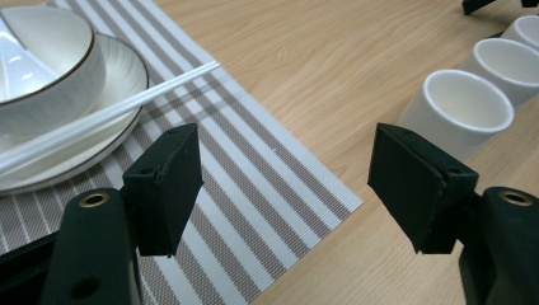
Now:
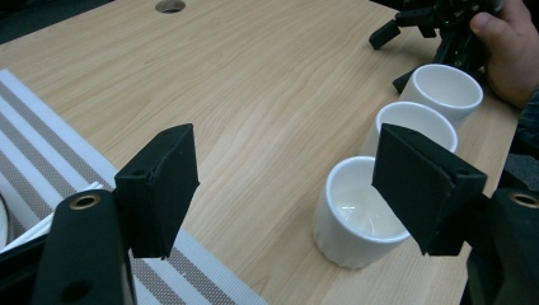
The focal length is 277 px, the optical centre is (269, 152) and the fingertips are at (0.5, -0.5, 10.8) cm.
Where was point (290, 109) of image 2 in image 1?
[376, 50]
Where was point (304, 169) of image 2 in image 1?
[385, 97]
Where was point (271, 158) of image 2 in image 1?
[355, 83]
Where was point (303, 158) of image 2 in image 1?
[385, 88]
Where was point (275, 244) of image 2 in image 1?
[354, 145]
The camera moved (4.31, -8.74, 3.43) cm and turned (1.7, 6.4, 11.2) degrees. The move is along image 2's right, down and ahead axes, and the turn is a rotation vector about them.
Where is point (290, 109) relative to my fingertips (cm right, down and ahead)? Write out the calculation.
Same point in image 1: (376, 50)
Lens distortion: small
Corrected for the turn = (376, 50) rotated by (-1.7, -6.4, -11.2) degrees = (321, 47)
Disparity in y = 47 - 109 = -62 px
Pixels from centre = 47 - 152 = -105 px
Depth = (focal length * move down - pixels from centre * move ahead) / disparity = (277 * (-8.74) - (-105) * 3.43) / (-62) = (-2420.98 - (-360.15)) / (-62) = -2060.83 / (-62) = 33.2 cm
Right of the camera = (x - centre x) * depth / focal length = (290 - 269) * 33.2 / 277 = 2.5 cm
Down from the camera = (y - centre y) * depth / focal length = (109 - 152) * 33.2 / 277 = -5.2 cm
Offset = (right, down, depth) - fingertips = (2.5, -5.2, 33.2) - (0.5, -0.5, 10.8) = (2.0, -4.7, 22.4) cm
Between the fingers? no
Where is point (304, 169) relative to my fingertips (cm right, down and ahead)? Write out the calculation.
Same point in image 1: (385, 97)
Lens distortion: small
Corrected for the turn = (385, 97) rotated by (-1.7, -6.4, -11.2) degrees = (338, 90)
Disparity in y = 90 - 169 = -79 px
Pixels from centre = 90 - 152 = -62 px
Depth = (focal length * move down - pixels from centre * move ahead) / disparity = (277 * (-8.74) - (-62) * 3.43) / (-79) = (-2420.98 - (-212.66)) / (-79) = -2208.32 / (-79) = 28.0 cm
Right of the camera = (x - centre x) * depth / focal length = (304 - 269) * 28.0 / 277 = 3.5 cm
Down from the camera = (y - centre y) * depth / focal length = (169 - 152) * 28.0 / 277 = 1.7 cm
Offset = (right, down, depth) - fingertips = (3.5, 1.7, 28.0) - (0.5, -0.5, 10.8) = (3.0, 2.2, 17.2) cm
Between the fingers? no
